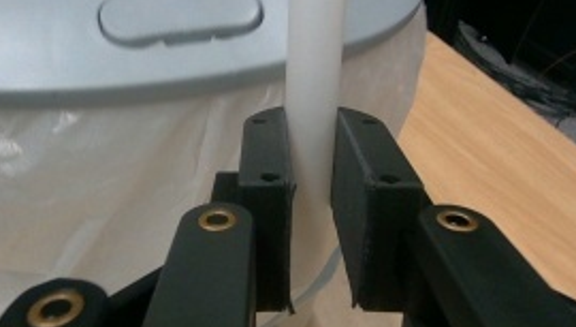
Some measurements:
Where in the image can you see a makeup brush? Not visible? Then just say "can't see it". can't see it
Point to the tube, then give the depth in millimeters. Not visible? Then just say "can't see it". [314, 30], 90 millimeters
